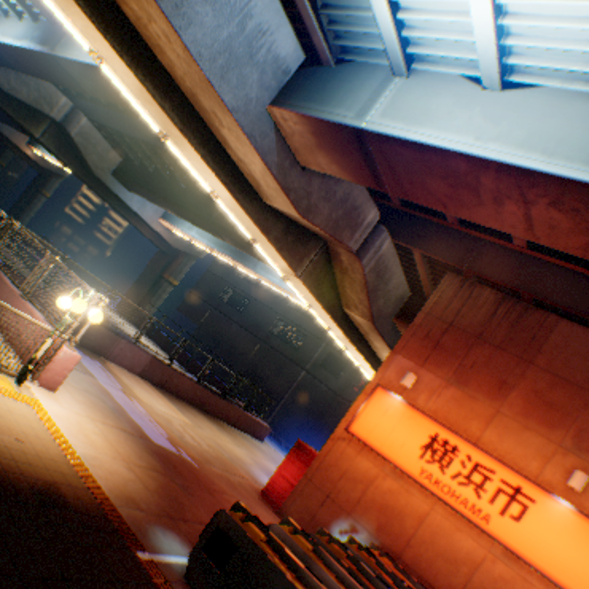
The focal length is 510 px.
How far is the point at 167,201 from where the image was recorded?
94.7ft

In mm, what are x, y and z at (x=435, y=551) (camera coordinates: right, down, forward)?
(3316, 6272, 13054)

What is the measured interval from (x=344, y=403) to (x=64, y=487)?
37.9 metres

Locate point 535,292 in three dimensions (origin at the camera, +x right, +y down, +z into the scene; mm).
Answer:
(6487, -67, 15164)

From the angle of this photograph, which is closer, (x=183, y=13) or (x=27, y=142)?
(x=183, y=13)

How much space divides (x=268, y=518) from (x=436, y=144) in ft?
32.8

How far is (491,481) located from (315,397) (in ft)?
106

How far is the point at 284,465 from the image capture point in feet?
51.1

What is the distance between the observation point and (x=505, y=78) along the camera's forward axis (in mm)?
8955

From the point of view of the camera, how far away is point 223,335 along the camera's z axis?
49910 millimetres

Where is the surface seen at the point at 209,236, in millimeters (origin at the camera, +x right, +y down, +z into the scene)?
(-5940, -3938, 33997)

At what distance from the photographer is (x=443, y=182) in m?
9.75

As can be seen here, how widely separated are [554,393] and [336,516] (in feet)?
21.0

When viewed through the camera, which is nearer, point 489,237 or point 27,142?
point 489,237

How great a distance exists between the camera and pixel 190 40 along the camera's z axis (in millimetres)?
9102

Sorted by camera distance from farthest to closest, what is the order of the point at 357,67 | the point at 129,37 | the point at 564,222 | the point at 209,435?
the point at 209,435, the point at 357,67, the point at 129,37, the point at 564,222

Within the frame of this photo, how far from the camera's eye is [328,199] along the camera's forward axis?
14.2m

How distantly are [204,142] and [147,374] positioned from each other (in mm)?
10654

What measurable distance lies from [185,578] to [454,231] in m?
13.3

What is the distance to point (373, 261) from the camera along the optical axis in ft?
56.9

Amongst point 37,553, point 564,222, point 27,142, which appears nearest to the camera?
point 37,553

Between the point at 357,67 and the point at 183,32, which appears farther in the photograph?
the point at 357,67

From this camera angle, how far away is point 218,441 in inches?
731
